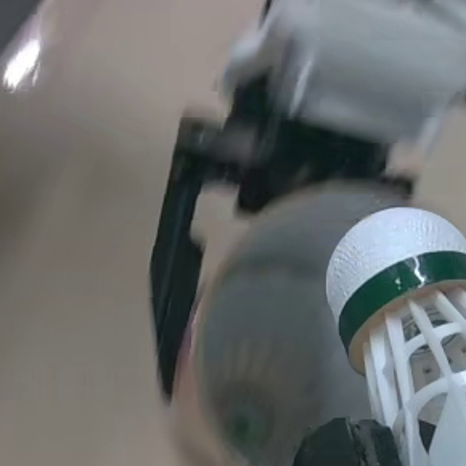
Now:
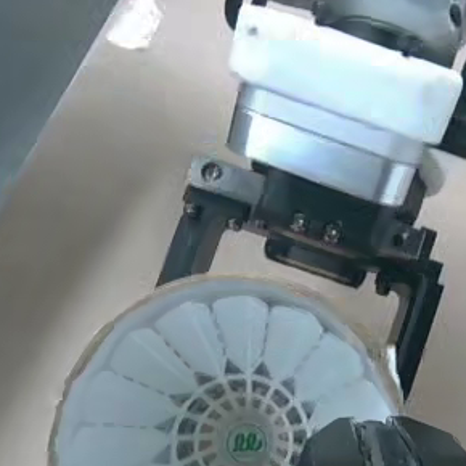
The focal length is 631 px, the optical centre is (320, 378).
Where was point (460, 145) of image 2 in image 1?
moved
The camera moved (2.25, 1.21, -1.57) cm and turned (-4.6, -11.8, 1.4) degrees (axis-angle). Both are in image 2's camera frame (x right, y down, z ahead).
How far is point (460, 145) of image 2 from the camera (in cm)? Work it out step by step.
Match in image 1: it moved, so can't triangulate
Depth ≈ 15.9 cm
